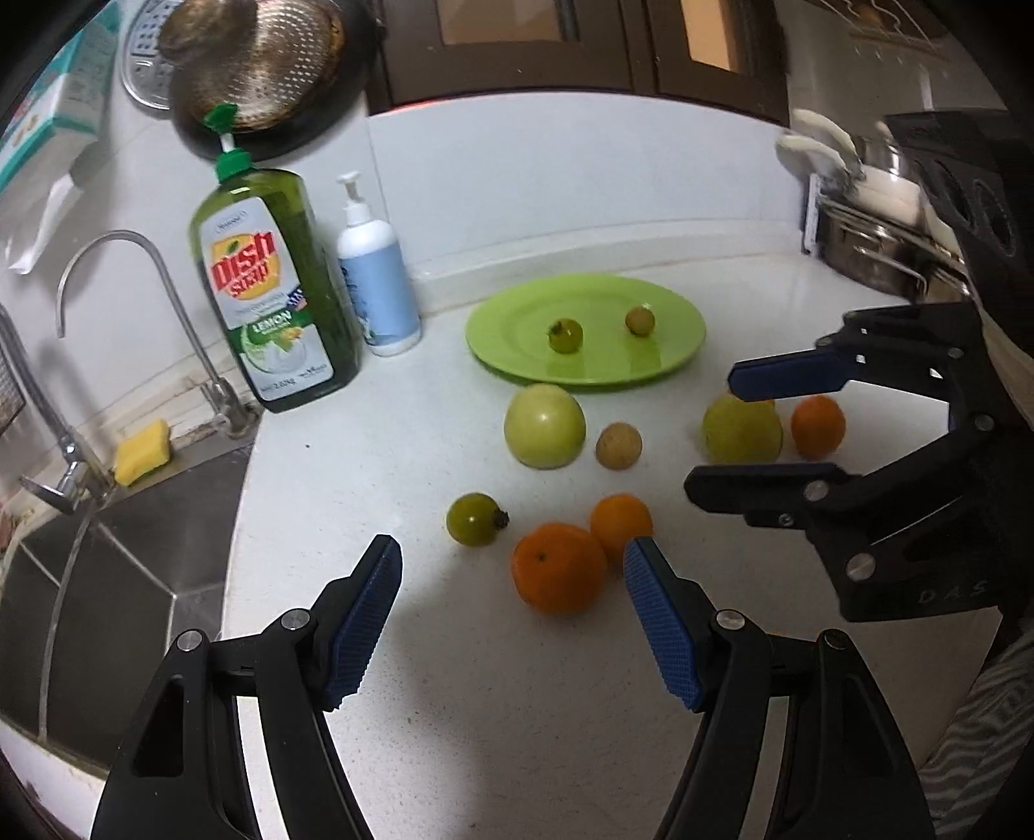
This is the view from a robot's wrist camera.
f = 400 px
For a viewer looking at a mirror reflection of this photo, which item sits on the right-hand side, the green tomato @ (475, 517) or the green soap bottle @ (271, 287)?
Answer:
the green soap bottle
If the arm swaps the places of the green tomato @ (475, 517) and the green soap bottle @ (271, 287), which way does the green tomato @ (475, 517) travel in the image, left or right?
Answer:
left
